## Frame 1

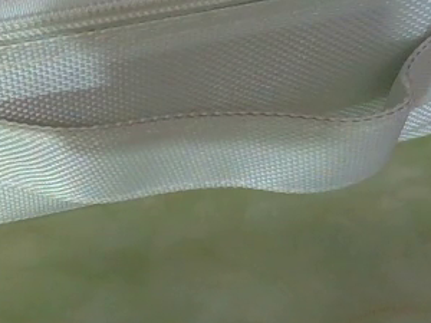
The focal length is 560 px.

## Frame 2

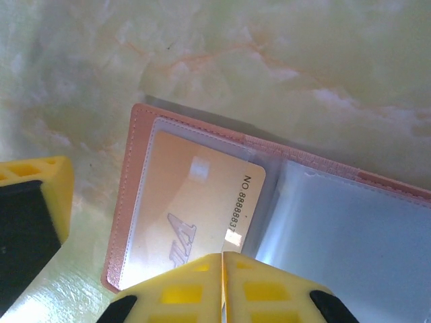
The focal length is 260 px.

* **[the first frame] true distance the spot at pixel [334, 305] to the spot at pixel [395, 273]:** 0.8 in
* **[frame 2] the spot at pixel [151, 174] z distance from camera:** 5.3 in
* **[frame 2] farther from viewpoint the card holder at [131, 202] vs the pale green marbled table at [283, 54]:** the card holder
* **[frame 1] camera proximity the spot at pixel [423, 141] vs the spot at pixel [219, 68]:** the spot at pixel [219, 68]
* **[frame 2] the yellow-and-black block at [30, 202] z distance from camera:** 3.8 in
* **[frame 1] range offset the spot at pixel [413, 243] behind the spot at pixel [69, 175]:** 1.5 in
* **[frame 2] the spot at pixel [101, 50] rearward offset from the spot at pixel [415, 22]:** 2.2 in
